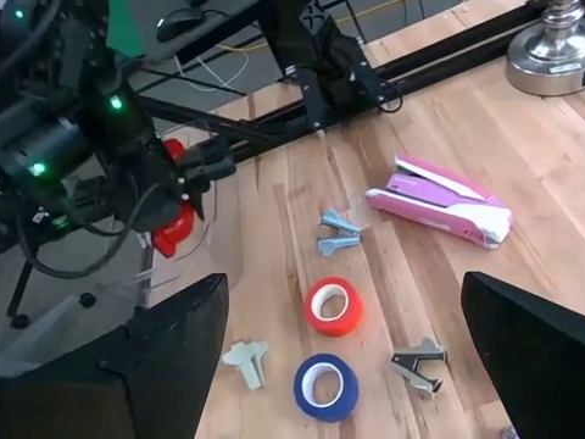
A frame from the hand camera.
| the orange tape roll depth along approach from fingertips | 30.0cm |
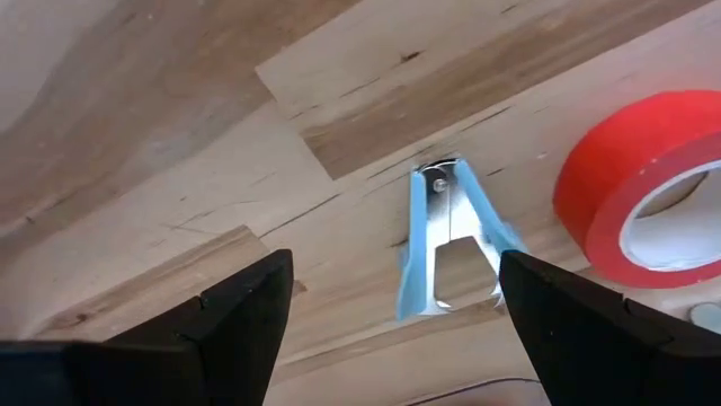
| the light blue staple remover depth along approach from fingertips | 2.8cm |
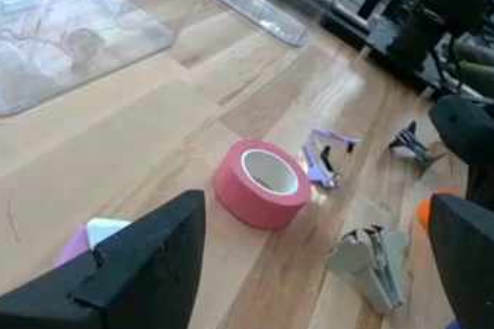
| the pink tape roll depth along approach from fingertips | 20.0cm |
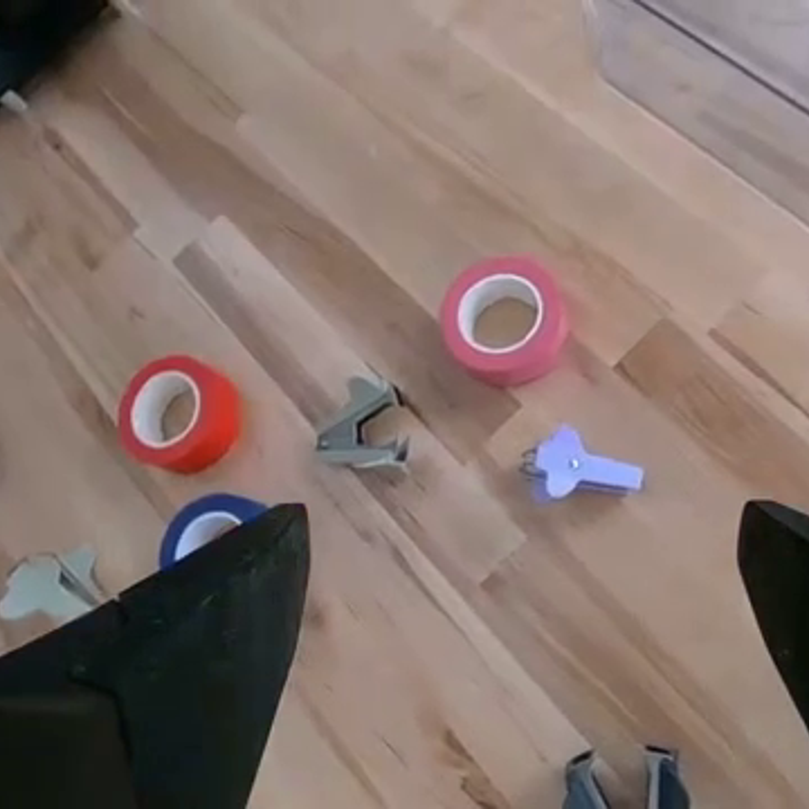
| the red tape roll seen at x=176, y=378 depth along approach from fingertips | 29.0cm |
